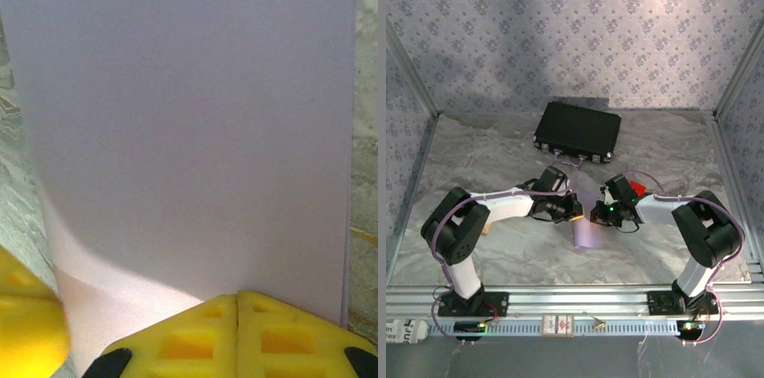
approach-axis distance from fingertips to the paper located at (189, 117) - 19 millimetres
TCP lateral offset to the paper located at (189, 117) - left: 13 millimetres
